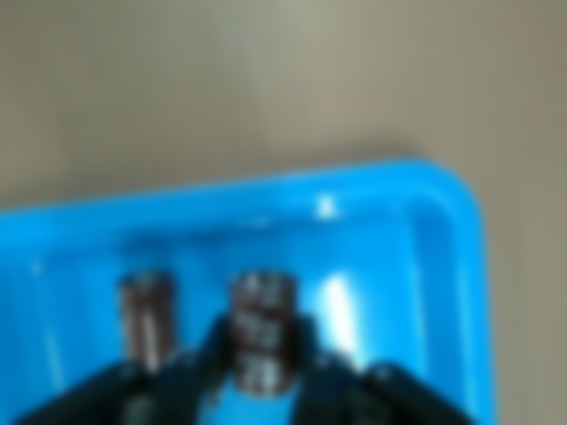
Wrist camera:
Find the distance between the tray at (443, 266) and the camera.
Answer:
18.1 centimetres.
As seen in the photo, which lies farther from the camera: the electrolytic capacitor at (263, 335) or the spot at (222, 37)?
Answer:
The spot at (222, 37).
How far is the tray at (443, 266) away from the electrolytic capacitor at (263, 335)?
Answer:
10.6 centimetres.
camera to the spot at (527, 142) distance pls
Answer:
19.6 centimetres.
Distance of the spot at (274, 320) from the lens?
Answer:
13.2 centimetres.
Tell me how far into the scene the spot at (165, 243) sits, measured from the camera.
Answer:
19.3 centimetres.
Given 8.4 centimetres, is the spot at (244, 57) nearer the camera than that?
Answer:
Nope.
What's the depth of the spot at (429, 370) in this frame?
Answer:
20.4 centimetres.
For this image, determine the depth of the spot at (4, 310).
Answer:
17.6 centimetres.
